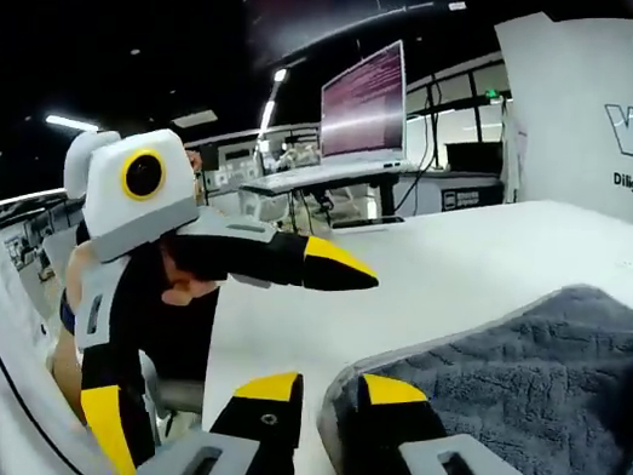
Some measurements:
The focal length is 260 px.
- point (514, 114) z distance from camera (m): 1.75
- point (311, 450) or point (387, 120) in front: point (311, 450)
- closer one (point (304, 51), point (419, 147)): point (304, 51)
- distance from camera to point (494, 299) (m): 0.21
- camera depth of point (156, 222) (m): 0.13
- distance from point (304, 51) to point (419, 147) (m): 4.68
